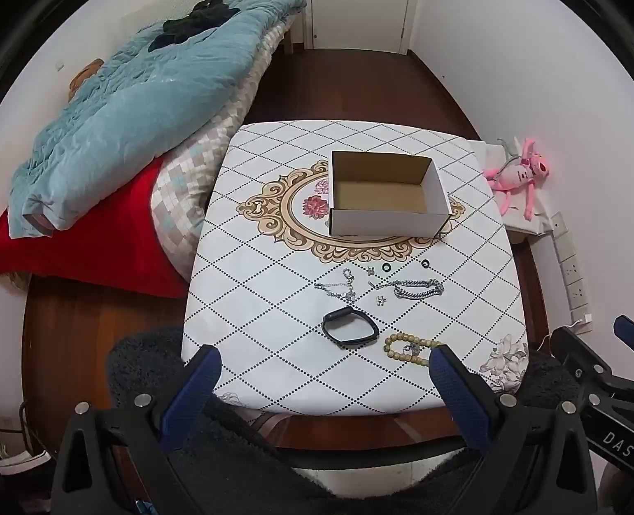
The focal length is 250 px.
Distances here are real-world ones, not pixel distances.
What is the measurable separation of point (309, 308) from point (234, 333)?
112 millimetres

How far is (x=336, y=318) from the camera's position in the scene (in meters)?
0.326

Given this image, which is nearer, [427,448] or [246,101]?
[427,448]

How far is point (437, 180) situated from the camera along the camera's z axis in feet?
1.171

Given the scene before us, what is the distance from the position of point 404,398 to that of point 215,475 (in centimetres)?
26.0

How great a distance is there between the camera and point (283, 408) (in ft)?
0.940

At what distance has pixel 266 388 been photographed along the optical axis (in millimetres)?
296

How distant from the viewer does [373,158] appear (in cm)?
38.5

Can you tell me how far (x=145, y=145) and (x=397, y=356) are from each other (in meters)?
0.550

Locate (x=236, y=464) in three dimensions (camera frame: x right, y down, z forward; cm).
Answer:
(-9.6, 23.4, 20.6)

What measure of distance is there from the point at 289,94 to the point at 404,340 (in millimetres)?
1507

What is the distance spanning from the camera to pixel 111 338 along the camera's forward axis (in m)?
0.735

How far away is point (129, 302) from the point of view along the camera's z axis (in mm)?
802

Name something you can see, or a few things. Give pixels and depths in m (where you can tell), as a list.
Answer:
- patterned table (280, 322): 0.334 m
- black band (349, 327)
- thick silver chain bracelet (418, 289)
- pink plush toy (519, 174): 0.666 m
- blue quilt (128, 104)
- wooden bead bracelet (408, 350)

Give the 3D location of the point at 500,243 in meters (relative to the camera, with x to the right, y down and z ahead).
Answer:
(0.337, -0.032, 0.377)

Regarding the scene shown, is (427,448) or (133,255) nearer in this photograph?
(427,448)

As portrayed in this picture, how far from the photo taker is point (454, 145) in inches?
19.00

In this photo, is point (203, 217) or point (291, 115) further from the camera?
point (291, 115)
